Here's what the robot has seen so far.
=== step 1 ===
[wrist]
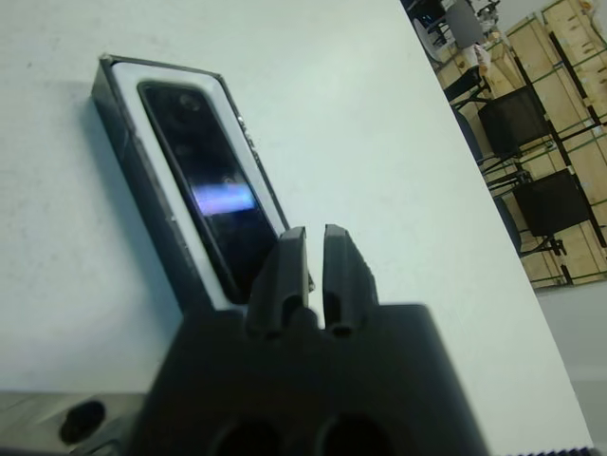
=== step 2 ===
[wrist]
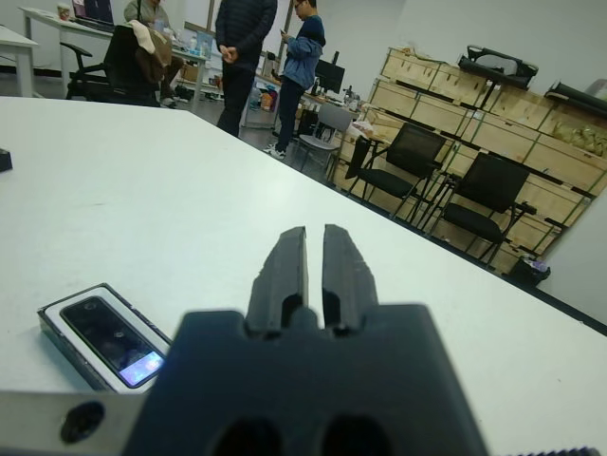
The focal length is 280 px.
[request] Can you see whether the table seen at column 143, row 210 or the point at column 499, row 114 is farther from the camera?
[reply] The point at column 499, row 114.
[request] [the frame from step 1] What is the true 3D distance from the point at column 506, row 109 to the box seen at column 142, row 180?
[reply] 2.624 m
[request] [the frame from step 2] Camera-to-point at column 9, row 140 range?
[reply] Its depth is about 0.412 m.
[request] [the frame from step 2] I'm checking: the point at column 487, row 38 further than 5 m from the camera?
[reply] No.
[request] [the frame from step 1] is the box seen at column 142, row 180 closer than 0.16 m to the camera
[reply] Yes.
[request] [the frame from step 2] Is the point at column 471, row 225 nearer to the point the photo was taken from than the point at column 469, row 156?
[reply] Yes.
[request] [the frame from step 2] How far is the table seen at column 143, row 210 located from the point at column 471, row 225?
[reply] Straight line: 2.115 m.
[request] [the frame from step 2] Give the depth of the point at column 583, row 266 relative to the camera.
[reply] 2.015 m from the camera.
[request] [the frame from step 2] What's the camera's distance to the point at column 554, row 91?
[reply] Maybe 2.041 m.
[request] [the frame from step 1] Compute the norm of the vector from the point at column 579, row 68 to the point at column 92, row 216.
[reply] It's about 3.075 m.
